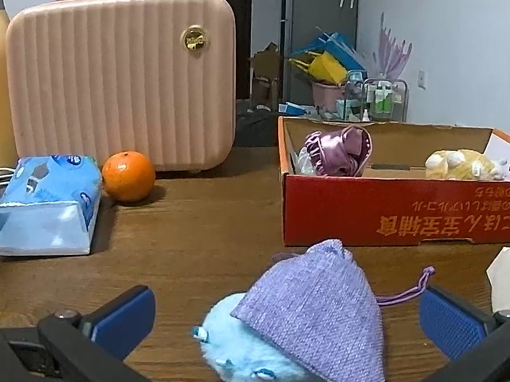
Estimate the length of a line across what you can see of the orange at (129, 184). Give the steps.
Real size: about 6.1 cm
Endpoints: (124, 150), (133, 203)
Size in pixels = sqrt((133 - 124)^2 + (203 - 150)^2) = 54 px
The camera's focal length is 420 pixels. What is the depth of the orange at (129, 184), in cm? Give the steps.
Distance from the camera = focal length * real size / size in pixels = 420 * 6.1 / 54 = 47.4 cm
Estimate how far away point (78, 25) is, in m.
0.430
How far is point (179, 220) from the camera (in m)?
0.422
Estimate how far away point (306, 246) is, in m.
0.383
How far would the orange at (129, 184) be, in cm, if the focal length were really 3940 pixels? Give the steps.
Distance from the camera = focal length * real size / size in pixels = 3940 * 6.1 / 54 = 445.1 cm
